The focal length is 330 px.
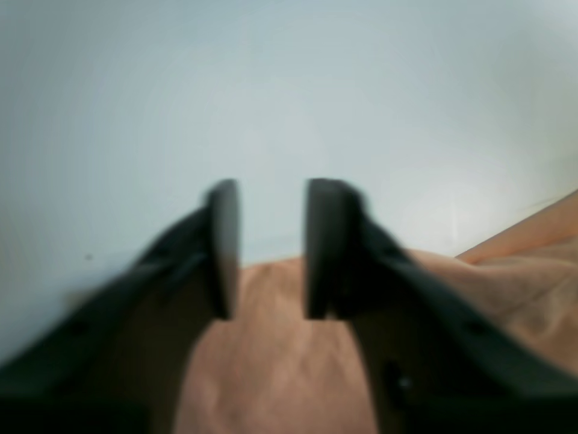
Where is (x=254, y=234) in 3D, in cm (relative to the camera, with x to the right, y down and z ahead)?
(-2.0, 1.0, 19.1)

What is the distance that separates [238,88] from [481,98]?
156mm

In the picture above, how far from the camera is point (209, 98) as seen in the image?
0.21m

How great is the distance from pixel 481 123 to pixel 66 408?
0.793ft

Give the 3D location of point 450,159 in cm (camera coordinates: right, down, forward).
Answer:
(9.9, -3.5, 20.4)

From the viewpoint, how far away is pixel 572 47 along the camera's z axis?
0.22 meters

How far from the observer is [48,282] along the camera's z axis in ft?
0.60

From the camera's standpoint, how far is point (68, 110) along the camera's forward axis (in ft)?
0.67

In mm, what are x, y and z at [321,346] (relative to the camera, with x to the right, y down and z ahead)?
(17, 70, 175)

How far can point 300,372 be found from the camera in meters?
0.17

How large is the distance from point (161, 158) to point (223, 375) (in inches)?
5.13

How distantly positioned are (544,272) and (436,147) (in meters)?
0.09

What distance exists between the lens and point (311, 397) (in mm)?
171

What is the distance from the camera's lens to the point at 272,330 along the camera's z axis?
0.585 ft

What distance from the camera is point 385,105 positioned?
21.0 centimetres

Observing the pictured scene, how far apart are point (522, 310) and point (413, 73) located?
0.15 metres

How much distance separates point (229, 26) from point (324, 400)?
0.768 feet

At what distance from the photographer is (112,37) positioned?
0.701ft
